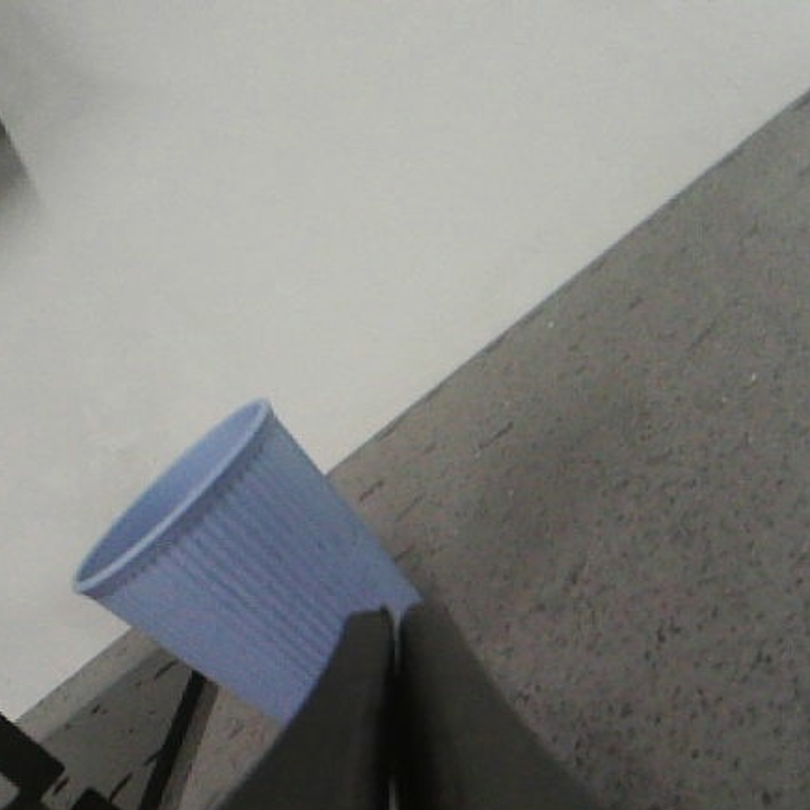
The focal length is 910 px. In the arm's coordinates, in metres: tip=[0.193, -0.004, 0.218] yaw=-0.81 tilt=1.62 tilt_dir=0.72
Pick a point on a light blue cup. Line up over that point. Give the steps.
Light blue cup: at (243, 563)
Going straight down, the gripper lands: below the image
Offset right in the image ~ -0.064 m
Offset up in the image ~ 0.131 m
Image right, in the arm's axes = (cos(yaw), sin(yaw)) = (cos(-0.81), sin(-0.81)) = (0.689, -0.724)
Image up, in the arm's axes = (-sin(yaw), cos(yaw)) = (0.724, 0.689)
Move = offset right * image right + offset up * image up = -0.064 * (0.689, -0.724) + 0.131 * (0.724, 0.689) = (0.051, 0.137) m
Target = tip + move = (0.193, -0.004) + (0.051, 0.137) = (0.244, 0.133) m
Distance to move = sqrt(0.051**2 + 0.137**2) = 0.146 m
Lined up before moving (within 0.02 m)? 0.146 >= 0.02, so no
